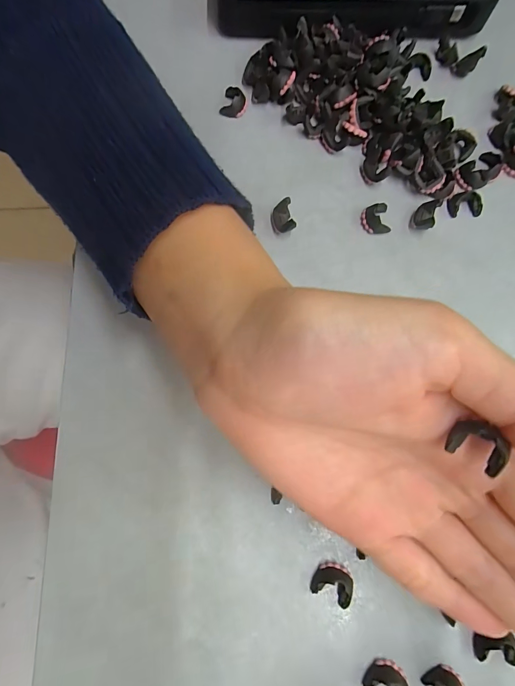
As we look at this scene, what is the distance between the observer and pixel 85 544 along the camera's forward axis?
145 mm

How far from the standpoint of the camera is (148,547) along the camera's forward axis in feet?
0.481

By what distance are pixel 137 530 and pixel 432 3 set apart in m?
0.305

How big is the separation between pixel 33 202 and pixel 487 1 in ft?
1.583

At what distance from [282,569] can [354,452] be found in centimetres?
6.6

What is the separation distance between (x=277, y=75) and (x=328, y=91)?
28mm

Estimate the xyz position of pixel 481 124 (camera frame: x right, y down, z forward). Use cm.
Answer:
(12.6, -12.3, 20.1)

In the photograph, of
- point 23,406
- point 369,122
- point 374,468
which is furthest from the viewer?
point 23,406

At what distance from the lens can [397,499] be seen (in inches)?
4.75

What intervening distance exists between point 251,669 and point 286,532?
50 millimetres

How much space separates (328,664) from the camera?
139 mm

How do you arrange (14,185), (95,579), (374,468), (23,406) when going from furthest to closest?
(14,185) → (23,406) → (95,579) → (374,468)

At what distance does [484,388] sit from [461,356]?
1.1 cm

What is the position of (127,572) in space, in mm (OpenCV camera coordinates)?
(-52, 92, 144)

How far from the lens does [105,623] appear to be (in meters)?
0.139

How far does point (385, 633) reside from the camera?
143 millimetres

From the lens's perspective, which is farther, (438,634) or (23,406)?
(23,406)

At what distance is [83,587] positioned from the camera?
141 mm

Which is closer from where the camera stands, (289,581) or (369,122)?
(289,581)

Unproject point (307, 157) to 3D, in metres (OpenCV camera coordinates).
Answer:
(0.027, -0.100, 0.194)

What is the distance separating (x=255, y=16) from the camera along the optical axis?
0.649ft

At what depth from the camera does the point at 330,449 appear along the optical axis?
0.394 feet
